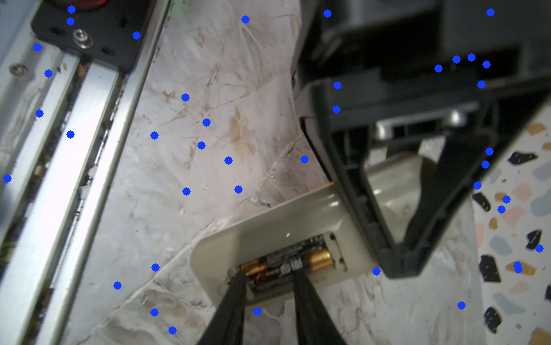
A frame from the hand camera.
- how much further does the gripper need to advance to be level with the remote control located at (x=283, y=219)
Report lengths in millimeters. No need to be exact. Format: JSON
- {"result_mm": 14}
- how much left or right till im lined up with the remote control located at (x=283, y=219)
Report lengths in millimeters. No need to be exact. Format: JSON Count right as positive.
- {"right_mm": 7}
